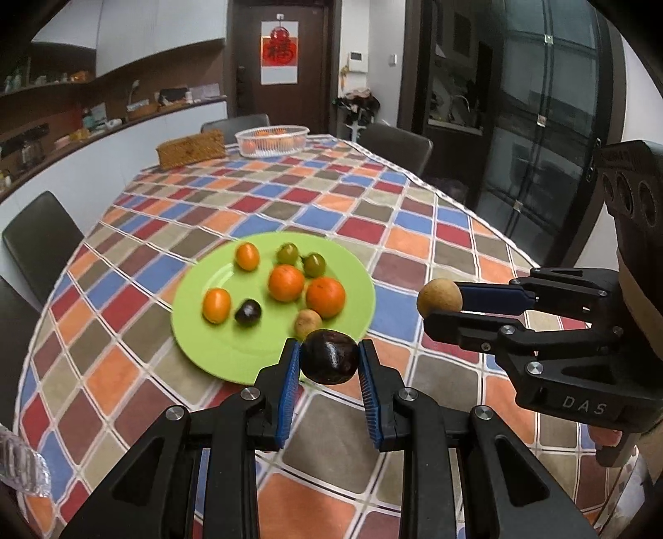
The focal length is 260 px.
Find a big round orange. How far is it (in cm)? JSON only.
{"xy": [325, 294], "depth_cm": 24.1}
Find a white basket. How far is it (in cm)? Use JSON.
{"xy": [277, 143], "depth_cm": 75.1}
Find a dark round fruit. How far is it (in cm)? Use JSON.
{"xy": [327, 354], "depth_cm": 11.2}
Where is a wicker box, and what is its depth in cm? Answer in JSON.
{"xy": [187, 150], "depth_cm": 71.2}
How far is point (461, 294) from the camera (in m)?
0.15
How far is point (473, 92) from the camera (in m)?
2.01
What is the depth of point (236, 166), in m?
0.68
